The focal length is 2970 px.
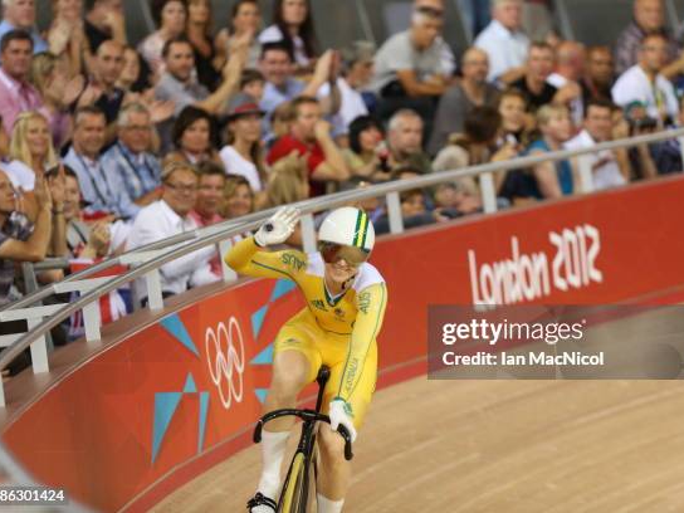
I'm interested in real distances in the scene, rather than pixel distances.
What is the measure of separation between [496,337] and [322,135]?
1865mm

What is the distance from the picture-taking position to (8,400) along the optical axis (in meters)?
12.0

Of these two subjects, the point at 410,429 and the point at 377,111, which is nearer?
the point at 410,429

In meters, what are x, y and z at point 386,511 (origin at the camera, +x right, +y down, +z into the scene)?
(0.22, 1.24, 14.51)

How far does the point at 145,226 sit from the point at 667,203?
7.21 m

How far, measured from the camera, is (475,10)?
2690 cm

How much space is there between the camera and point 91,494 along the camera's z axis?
12623mm

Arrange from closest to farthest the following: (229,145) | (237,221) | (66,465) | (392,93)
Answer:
1. (66,465)
2. (237,221)
3. (229,145)
4. (392,93)

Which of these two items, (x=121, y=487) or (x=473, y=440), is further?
(x=473, y=440)

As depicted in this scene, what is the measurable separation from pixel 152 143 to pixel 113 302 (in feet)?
10.6

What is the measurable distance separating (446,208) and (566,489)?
17.8 ft

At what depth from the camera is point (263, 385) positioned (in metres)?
16.9

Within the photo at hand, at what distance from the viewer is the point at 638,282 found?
22.6 meters

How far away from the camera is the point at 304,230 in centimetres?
1747

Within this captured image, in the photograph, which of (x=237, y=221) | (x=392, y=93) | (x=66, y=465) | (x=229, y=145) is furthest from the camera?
(x=392, y=93)

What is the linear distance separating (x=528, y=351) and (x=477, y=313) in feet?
1.75

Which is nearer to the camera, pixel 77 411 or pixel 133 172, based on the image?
pixel 77 411

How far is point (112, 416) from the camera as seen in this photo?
1329cm

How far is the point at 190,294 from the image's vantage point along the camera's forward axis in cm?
1591

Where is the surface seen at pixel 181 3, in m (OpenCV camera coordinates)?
(-1.08, -1.71, 20.07)

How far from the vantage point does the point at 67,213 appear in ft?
52.9

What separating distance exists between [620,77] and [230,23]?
13.9ft

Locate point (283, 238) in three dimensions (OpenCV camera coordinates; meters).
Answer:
(-0.24, -0.07, 12.18)
